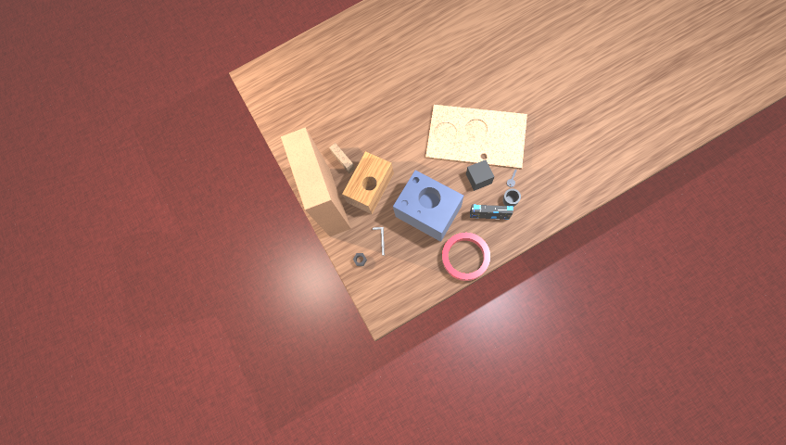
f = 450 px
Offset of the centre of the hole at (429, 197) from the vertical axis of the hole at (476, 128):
218 mm
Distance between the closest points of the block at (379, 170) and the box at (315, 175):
12 mm
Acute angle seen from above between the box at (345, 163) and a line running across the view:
51 deg
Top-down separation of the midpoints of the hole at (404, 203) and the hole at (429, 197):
53 mm
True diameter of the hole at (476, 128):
51 mm
